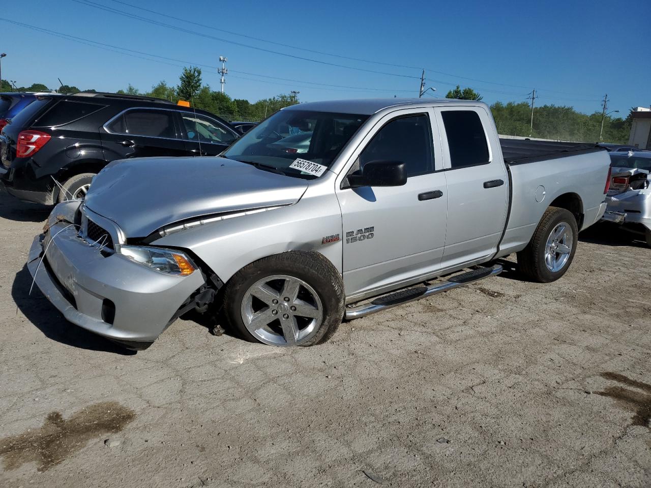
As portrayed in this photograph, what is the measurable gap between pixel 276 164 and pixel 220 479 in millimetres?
2429

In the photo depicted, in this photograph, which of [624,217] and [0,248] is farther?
[624,217]

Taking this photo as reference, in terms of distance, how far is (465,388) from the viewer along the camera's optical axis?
3.55m

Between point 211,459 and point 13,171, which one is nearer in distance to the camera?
point 211,459

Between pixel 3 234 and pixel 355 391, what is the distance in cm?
530

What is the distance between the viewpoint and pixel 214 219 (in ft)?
11.5

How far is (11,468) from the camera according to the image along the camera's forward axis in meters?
2.53

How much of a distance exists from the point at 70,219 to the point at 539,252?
442 centimetres

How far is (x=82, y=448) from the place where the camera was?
2.72 m

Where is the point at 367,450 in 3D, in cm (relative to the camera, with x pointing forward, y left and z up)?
(285, -22, -109)

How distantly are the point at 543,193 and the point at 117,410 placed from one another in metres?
4.35

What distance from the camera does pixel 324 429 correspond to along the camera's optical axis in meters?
3.01

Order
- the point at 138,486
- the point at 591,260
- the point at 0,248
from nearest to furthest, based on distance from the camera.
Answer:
the point at 138,486 < the point at 0,248 < the point at 591,260

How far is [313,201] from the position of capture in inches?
149

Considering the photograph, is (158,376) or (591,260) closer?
(158,376)

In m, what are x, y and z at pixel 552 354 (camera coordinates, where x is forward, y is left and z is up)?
(4.15, -1.74, -0.85)

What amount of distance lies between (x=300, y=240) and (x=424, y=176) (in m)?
1.31

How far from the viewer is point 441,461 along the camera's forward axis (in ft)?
9.15

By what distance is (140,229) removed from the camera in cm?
333

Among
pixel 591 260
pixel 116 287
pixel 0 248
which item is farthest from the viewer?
pixel 591 260

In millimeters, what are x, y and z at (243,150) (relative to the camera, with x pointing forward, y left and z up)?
(4742, 715, 818)

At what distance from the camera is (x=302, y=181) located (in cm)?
387

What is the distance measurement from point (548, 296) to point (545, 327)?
893 mm
